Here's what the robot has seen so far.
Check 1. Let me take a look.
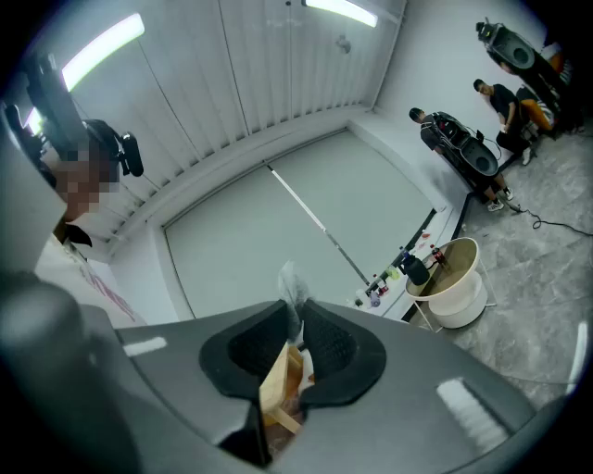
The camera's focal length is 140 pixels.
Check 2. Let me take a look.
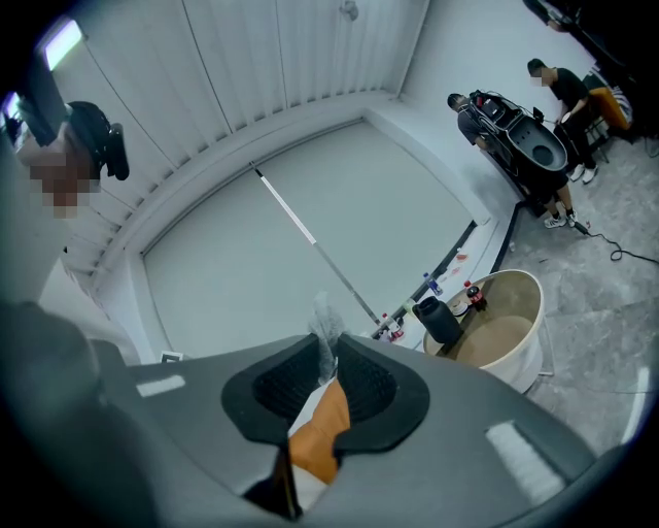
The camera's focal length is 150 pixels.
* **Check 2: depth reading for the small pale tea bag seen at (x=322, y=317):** 0.1 m
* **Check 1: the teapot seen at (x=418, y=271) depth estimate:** 0.7 m
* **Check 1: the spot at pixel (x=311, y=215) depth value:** 1.6 m
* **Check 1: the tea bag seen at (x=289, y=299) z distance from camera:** 0.1 m
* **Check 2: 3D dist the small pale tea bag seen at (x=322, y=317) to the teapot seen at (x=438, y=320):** 0.7 m
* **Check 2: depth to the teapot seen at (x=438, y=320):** 0.6 m
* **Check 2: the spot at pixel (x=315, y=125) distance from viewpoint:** 1.6 m
